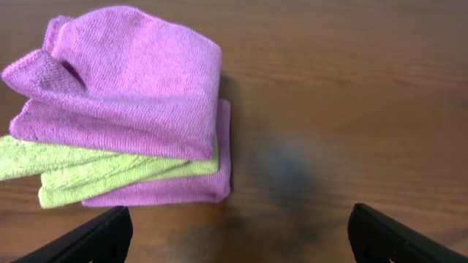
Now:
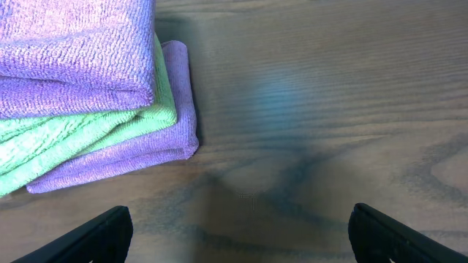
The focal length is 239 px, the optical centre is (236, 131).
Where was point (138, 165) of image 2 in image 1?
[176, 199]
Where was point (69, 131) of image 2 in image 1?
[135, 165]
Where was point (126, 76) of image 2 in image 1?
[198, 138]
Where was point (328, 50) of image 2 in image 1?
[348, 129]
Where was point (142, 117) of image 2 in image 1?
[191, 162]
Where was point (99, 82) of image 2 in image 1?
[178, 139]
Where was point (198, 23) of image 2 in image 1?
[241, 84]
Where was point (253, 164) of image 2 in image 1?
[272, 218]
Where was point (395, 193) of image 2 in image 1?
out of view
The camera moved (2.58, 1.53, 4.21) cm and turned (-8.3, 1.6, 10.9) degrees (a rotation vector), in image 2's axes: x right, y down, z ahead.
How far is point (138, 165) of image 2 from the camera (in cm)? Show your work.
In image 1: (176, 199)
Lens distortion: small
Without the rotation = (176, 199) rotated by (8.3, -1.6, -10.9) degrees = (181, 174)
Disparity in x = 181 − 138 = 43 px
Pixels from centre = 181 − 236 = -55 px
Depth = (focal length × move right − pixels from centre × move ahead) ÷ disparity = (239 × 2.58 − (-55) × 4.21) ÷ 43 = (616.62 − (-231.55)) ÷ 43 = 848.17 ÷ 43 = 19.7 cm
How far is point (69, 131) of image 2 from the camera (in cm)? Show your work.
In image 1: (135, 165)
Lens distortion: small
Without the rotation = (135, 165) rotated by (8.3, -1.6, -10.9) degrees = (134, 150)
Disparity in x = 134 − 69 = 65 px
Pixels from centre = 134 − 236 = -102 px
Depth = (focal length × move right − pixels from centre × move ahead) ÷ disparity = (239 × 2.58 − (-102) × 4.21) ÷ 65 = (616.62 − (-429.42)) ÷ 65 = 1046.04 ÷ 65 = 16.1 cm
